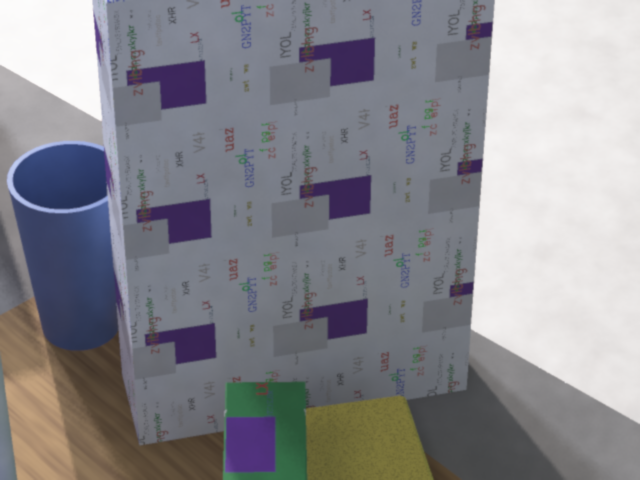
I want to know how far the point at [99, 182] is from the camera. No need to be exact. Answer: Around 1.14m.
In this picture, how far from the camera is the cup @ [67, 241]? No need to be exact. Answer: It's 1.10m away.
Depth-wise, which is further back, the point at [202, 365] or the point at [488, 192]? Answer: Looks like the point at [488, 192].
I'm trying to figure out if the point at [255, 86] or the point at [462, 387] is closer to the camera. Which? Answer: It's the point at [255, 86].
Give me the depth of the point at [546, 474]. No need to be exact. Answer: The point at [546, 474] sits about 1.09m away.
